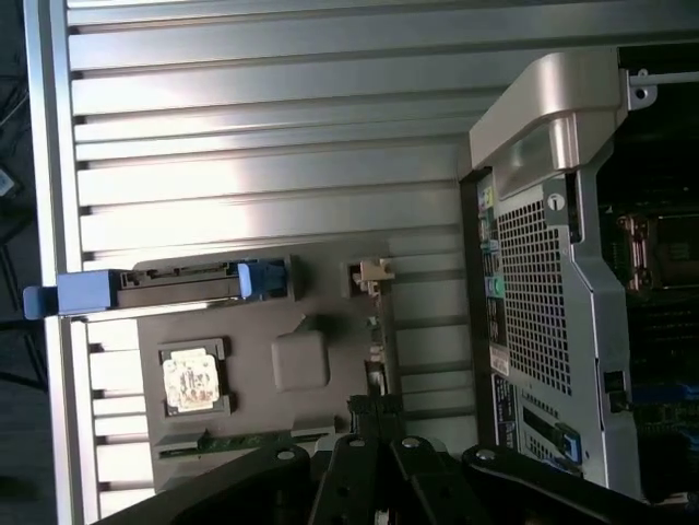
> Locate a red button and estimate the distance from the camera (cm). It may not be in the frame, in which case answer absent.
absent
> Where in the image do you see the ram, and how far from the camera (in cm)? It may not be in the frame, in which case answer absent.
column 217, row 444, 35 cm
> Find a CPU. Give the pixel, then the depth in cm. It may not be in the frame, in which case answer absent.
column 192, row 380, 35 cm
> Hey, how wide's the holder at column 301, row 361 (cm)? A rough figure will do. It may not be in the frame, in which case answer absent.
3 cm
